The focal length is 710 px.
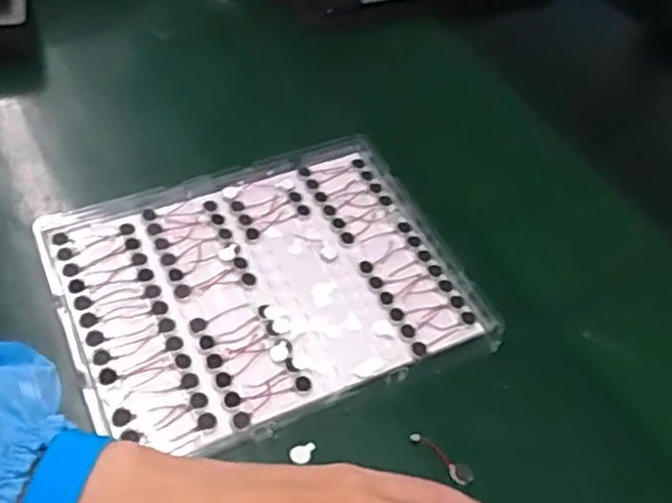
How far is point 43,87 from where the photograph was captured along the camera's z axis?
515mm

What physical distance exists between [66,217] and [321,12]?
283mm

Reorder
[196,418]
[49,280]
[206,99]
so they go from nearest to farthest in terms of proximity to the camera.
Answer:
[196,418] < [49,280] < [206,99]

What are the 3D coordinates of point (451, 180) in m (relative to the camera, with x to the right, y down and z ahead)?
(0.102, -0.063, 0.630)

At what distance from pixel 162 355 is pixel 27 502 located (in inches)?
4.66

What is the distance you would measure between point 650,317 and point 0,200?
546 millimetres

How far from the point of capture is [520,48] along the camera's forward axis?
0.628 metres

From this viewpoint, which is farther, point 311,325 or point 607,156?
point 607,156

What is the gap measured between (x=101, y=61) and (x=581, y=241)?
17.10 inches

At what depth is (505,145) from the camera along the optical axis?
63.4 centimetres

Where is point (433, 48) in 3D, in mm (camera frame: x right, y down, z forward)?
(83, -172, 605)

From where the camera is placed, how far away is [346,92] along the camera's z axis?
0.583 m

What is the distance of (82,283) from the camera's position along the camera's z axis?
38.4 cm

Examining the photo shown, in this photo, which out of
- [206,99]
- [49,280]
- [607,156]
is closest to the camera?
[49,280]

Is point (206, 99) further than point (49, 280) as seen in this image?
Yes

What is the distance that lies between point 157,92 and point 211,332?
24.3 centimetres

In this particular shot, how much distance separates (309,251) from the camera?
0.417 meters

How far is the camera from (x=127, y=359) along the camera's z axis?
358mm

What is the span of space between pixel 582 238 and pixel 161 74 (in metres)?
0.392

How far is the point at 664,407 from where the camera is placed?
2.165 ft

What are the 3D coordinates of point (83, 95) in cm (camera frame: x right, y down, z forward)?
(-17.8, -11.1, 50.4)

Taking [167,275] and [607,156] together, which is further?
[607,156]

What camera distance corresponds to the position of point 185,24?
559 millimetres
